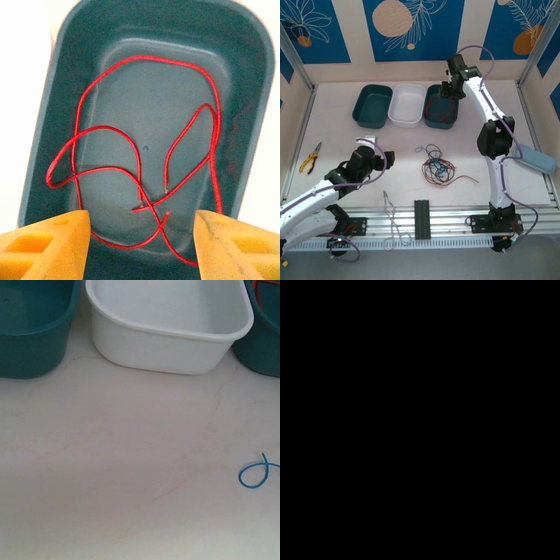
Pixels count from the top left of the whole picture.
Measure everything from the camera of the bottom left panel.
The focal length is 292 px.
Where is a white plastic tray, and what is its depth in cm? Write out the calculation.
Location: (168, 352)
Endpoints: (92, 326), (250, 326)
Size in the image = 250 − 92 = 158 px
Physical size ≈ 14.9 cm
Distance = focal length × physical size ÷ size in the image = 292 × 14.9 ÷ 158 = 27.5 cm
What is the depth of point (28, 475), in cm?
23.2
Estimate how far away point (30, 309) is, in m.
0.317
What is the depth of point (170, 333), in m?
0.249
